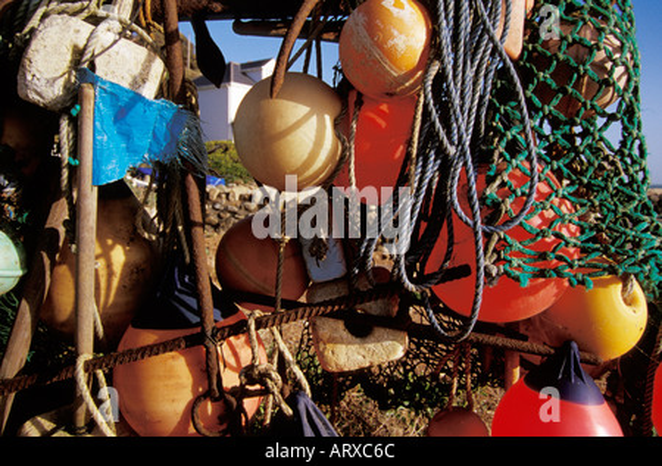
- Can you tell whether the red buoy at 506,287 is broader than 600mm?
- No
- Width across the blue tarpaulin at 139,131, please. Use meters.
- 0.29m, roughly.
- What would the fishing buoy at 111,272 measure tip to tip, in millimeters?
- Roughly 436mm.
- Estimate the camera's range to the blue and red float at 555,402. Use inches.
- It's about 45in away.
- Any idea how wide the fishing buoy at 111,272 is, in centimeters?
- roughly 28cm
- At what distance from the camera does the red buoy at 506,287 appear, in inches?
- About 47in from the camera.
